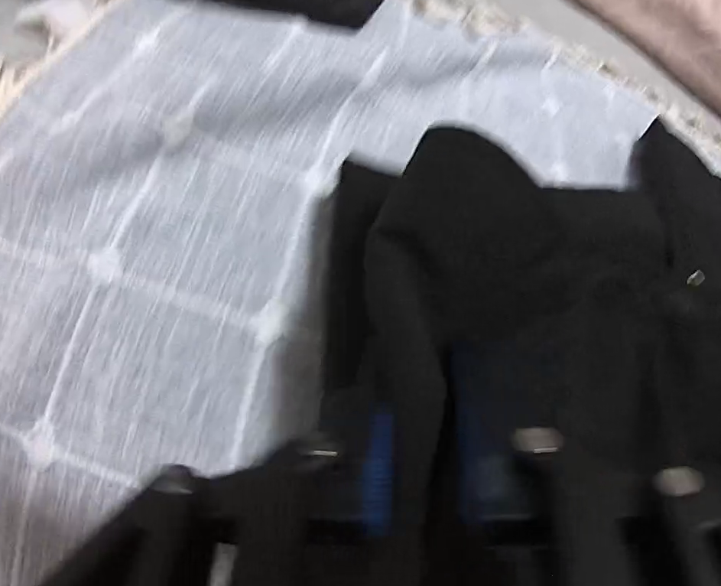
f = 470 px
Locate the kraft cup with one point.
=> can't see any kraft cup
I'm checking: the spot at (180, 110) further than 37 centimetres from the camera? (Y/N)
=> N
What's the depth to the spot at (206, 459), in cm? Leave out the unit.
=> 13.6
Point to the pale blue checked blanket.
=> (99, 228)
